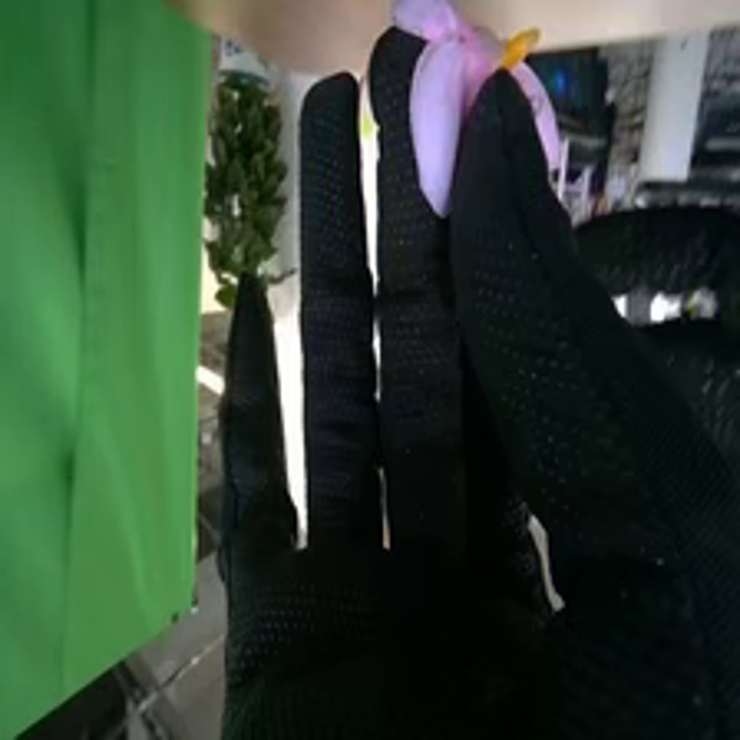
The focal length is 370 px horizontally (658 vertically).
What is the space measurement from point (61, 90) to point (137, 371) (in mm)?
475

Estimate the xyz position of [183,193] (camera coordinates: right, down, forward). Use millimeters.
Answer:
(-659, -340, 1285)

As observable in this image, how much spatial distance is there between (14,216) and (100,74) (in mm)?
317

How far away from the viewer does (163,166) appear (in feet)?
4.024

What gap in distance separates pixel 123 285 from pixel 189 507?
0.492m

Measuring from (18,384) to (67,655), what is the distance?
1.562 feet

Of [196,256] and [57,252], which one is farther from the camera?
[196,256]

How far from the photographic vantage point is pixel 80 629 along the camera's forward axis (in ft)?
3.680

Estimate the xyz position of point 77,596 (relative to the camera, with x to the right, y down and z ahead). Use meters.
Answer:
(-0.886, 0.385, 1.107)

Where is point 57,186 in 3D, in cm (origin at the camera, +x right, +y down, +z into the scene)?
(-85.4, -27.6, 100.0)

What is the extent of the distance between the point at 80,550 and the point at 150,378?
0.339 m

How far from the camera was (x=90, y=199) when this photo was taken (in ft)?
3.487

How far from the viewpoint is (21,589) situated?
3.290 feet

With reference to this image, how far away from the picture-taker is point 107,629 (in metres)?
1.176

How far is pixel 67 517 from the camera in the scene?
1.073 metres

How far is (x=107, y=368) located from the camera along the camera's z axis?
1.123m

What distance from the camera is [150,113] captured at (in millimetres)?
1186

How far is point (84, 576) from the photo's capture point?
1116 millimetres

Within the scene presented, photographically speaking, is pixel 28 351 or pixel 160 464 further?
pixel 160 464

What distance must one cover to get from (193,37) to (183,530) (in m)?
0.984
